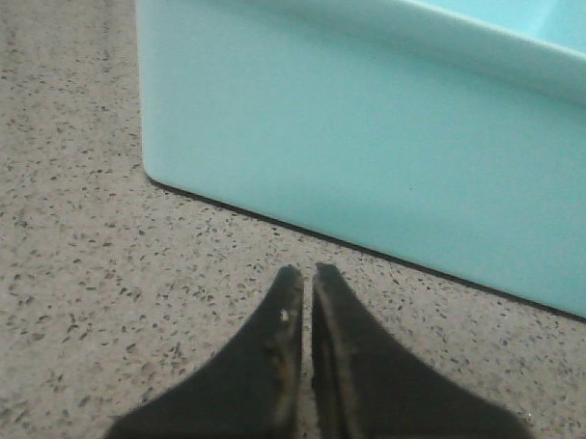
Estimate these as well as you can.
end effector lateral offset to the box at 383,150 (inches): right: 1.1
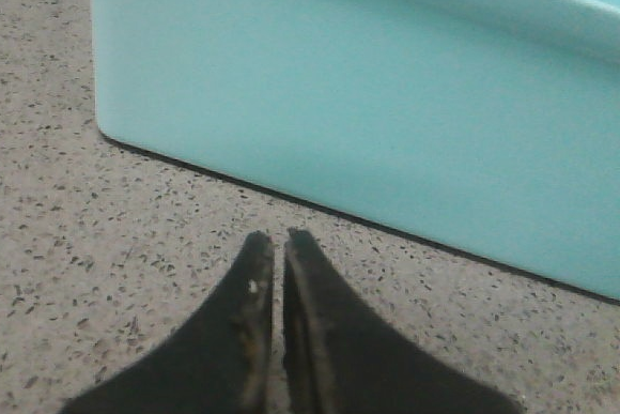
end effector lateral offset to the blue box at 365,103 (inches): right: 1.1
